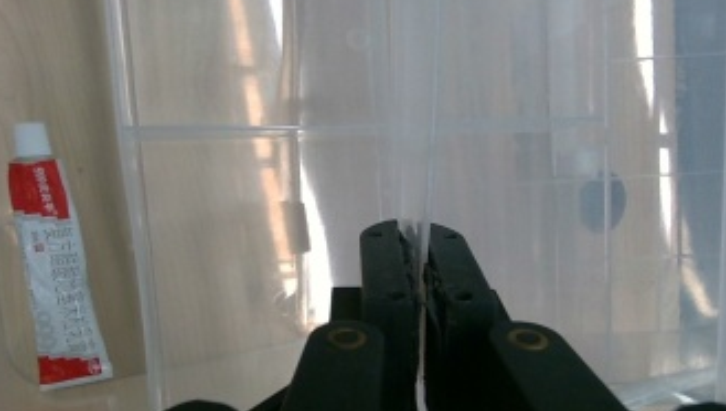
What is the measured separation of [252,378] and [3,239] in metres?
0.15

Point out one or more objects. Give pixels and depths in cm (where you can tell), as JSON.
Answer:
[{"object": "small red-and-white tube", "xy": [51, 275], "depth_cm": 22.7}, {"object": "lid", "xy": [429, 98]}]

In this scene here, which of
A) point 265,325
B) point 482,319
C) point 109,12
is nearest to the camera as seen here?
point 482,319

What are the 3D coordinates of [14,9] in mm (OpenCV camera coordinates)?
(-171, -96, 239)

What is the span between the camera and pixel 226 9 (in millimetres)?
274

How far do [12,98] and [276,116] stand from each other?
13.2cm

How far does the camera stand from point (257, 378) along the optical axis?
0.29m

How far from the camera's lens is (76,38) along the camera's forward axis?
24.9cm

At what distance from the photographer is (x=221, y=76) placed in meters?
0.28

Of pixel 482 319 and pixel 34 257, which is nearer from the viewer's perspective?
pixel 482 319

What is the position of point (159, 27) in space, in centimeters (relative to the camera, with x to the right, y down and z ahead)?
(-10.9, -9.5, 26.2)

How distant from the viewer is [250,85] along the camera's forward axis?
0.920 feet

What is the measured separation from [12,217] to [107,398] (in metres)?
0.11

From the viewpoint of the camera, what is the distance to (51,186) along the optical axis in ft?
0.73

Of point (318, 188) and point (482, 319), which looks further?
point (318, 188)

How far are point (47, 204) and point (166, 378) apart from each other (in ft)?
0.38

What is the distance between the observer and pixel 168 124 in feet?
0.87

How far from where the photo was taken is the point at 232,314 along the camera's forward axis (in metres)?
0.28
